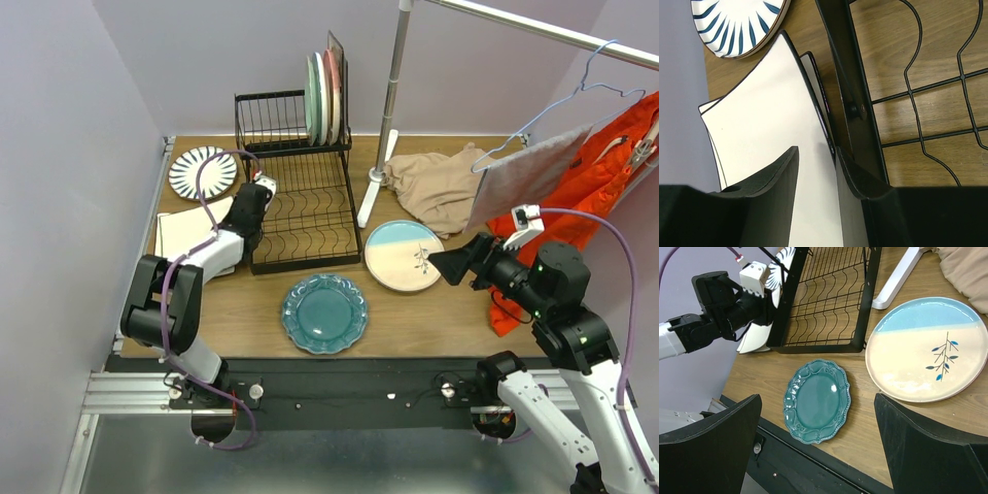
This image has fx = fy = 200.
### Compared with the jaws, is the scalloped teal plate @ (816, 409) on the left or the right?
Left, no doubt.

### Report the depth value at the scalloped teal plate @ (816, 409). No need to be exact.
It's 49 cm away.

